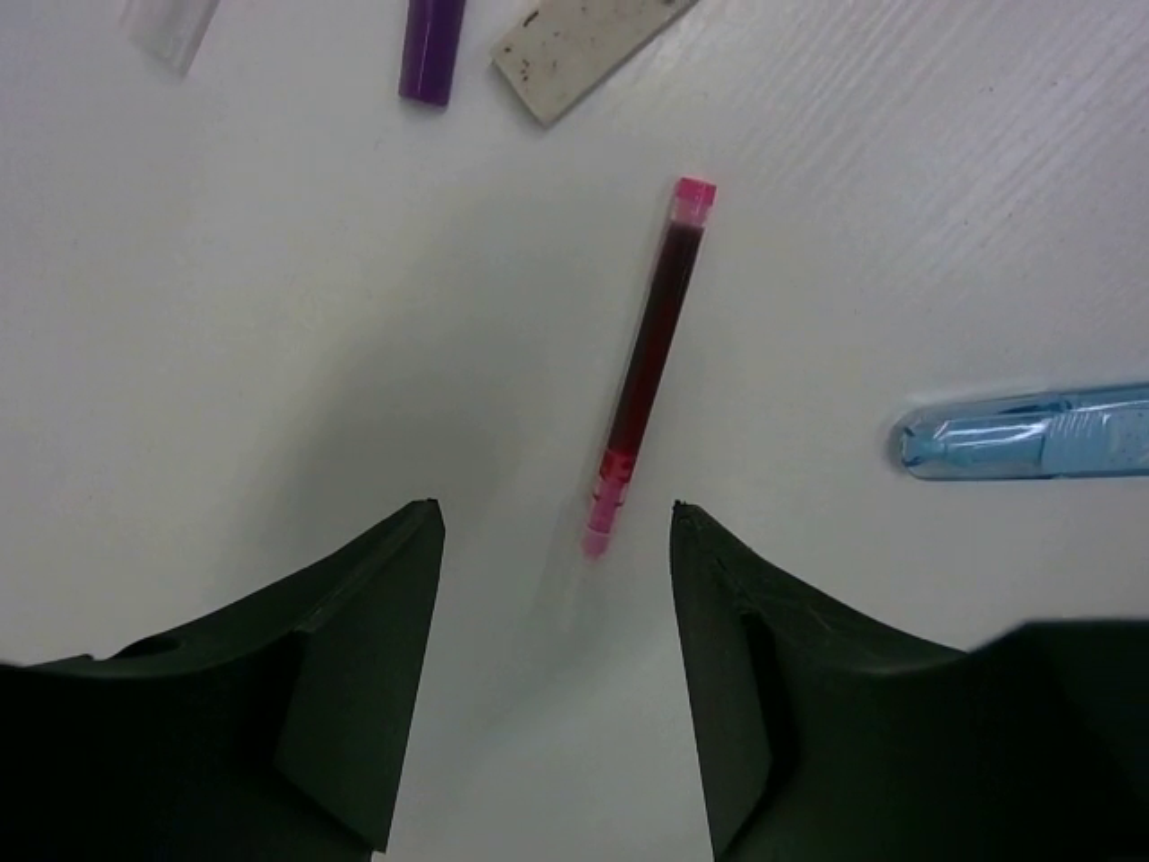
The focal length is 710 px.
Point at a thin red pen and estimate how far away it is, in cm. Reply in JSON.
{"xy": [692, 205], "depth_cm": 17.7}
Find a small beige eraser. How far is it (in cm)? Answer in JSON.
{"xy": [561, 52], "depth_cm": 16.0}
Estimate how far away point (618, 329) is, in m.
0.193
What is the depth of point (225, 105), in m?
0.172
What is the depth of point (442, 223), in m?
0.183
